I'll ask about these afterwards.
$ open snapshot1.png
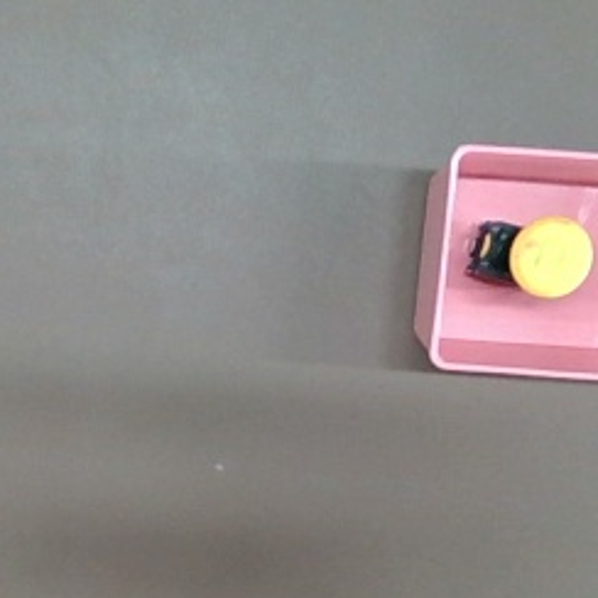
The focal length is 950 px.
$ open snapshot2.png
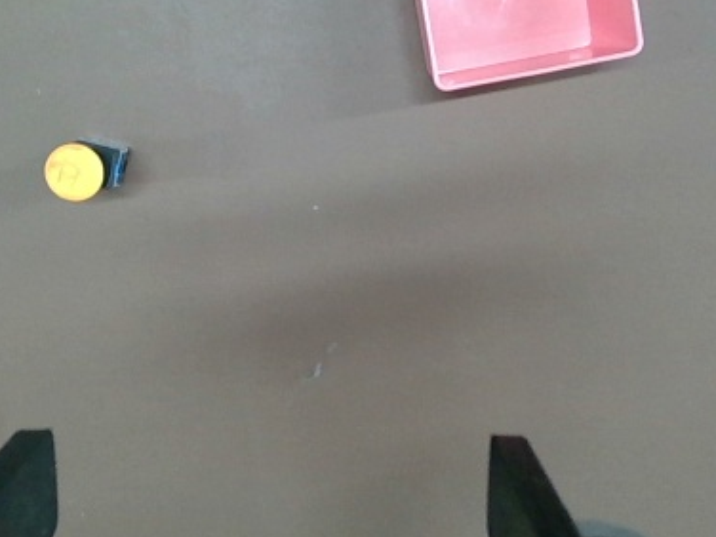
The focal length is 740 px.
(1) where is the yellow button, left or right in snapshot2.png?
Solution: left
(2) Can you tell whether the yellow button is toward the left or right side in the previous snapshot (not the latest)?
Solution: right
